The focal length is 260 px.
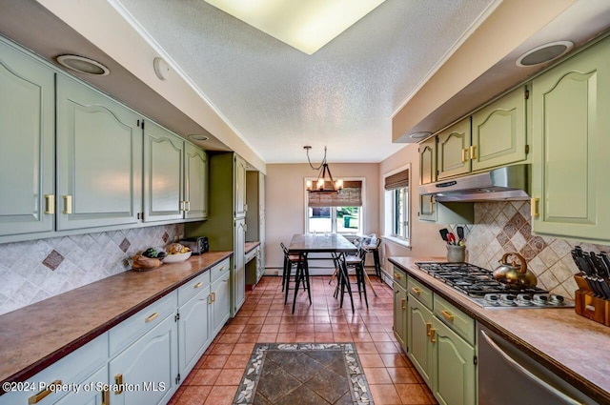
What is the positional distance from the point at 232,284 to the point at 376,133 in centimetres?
269

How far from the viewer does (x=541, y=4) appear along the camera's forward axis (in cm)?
100

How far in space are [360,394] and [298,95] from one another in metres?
2.46

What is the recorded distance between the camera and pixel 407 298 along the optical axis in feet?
7.63

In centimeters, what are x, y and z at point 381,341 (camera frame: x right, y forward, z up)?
(81, 277, -148)

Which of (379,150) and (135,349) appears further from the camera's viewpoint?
(379,150)

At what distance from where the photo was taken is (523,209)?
72.8 inches

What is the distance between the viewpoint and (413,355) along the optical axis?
7.25 feet

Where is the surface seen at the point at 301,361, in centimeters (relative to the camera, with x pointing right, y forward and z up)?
(-3, 241, -148)

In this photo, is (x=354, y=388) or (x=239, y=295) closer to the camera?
(x=354, y=388)

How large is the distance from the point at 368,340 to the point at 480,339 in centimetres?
165

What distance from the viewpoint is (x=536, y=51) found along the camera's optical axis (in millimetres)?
1146

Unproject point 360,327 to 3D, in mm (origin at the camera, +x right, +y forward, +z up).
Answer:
(661, 3086, -1480)

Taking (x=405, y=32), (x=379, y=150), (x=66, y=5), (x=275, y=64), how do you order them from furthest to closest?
(x=379, y=150) → (x=275, y=64) → (x=405, y=32) → (x=66, y=5)

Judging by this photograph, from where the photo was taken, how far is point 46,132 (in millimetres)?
1229

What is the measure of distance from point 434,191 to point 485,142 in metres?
0.54

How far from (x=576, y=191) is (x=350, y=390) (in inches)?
77.1

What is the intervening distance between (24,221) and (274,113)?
207cm

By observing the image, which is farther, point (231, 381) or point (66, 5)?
point (231, 381)

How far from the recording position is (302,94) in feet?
7.37

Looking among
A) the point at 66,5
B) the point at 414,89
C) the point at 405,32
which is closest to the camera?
the point at 66,5

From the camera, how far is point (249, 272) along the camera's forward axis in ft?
14.9

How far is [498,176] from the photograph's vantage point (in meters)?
1.43
